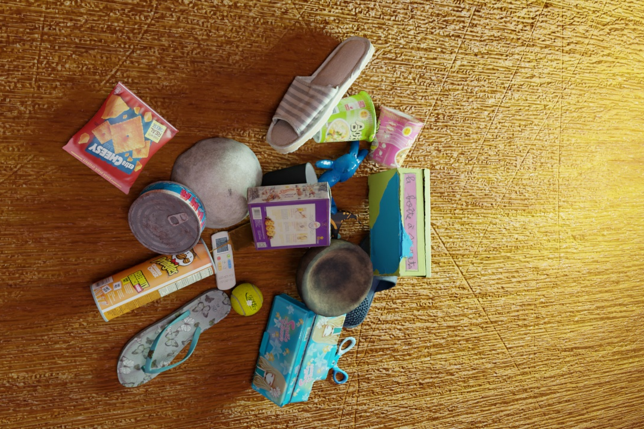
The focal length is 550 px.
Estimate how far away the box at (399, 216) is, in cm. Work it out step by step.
Edges: (399, 167), (401, 276)
True size across the view ~ 22.3 cm
Apparent size = sqrt((401 - 399)**2 + (276 - 167)**2) = 109 px
Depth = focal length * true size / apparent size = 550 * 22.3 / 109 = 112.5 cm
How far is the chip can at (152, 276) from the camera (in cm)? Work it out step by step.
Edges: (95, 303), (210, 252)
True size across the view ~ 23.2 cm
Apparent size = sqrt((210 - 95)**2 + (303 - 252)**2) = 126 px
Depth = focal length * true size / apparent size = 550 * 23.2 / 126 = 101.3 cm
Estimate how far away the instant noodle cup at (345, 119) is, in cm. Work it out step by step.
Edges: (313, 136), (374, 136)
True size across the view ~ 11.8 cm
Apparent size = 374 - 313 = 61 px
Depth = focal length * true size / apparent size = 550 * 11.8 / 61 = 106.4 cm
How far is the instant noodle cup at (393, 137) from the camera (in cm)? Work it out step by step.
Edges: (402, 112), (381, 166)
True size across the view ~ 11.8 cm
Apparent size = sqrt((402 - 381)**2 + (166 - 112)**2) = 58 px
Depth = focal length * true size / apparent size = 550 * 11.8 / 58 = 111.9 cm
